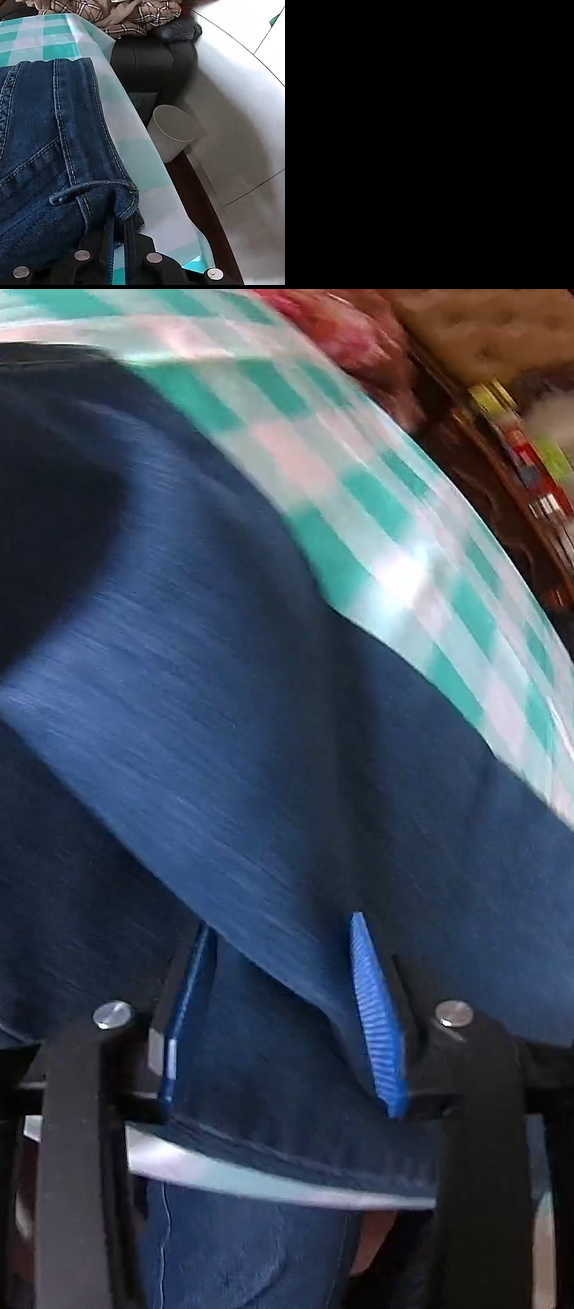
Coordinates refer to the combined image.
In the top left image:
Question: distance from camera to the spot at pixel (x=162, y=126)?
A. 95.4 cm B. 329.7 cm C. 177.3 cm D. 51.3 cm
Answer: A

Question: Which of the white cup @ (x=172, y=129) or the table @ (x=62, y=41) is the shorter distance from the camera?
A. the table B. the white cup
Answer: A

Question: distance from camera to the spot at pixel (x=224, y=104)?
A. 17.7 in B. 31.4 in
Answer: B

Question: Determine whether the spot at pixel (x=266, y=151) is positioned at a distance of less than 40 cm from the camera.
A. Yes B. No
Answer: B

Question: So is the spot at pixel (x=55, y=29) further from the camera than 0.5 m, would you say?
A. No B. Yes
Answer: A

